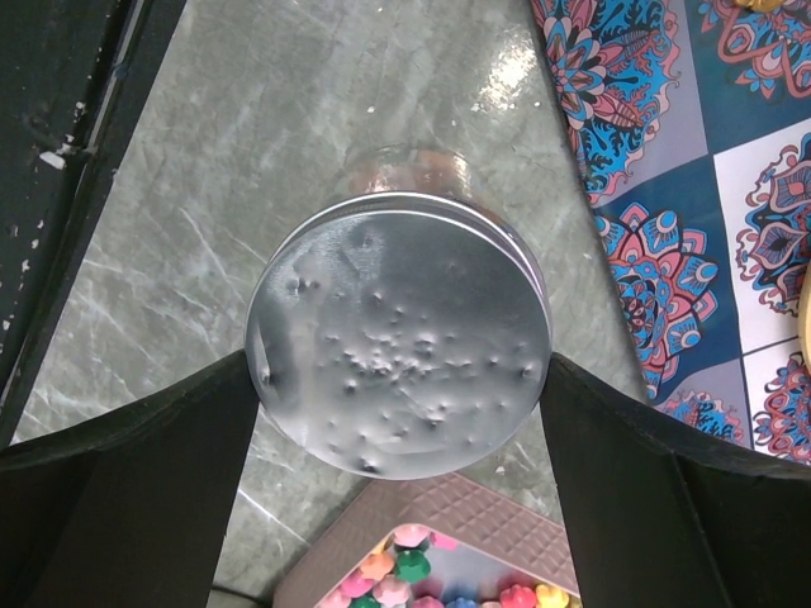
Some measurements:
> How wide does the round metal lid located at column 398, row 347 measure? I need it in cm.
8.0 cm.
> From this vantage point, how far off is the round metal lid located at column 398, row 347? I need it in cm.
13.3 cm.
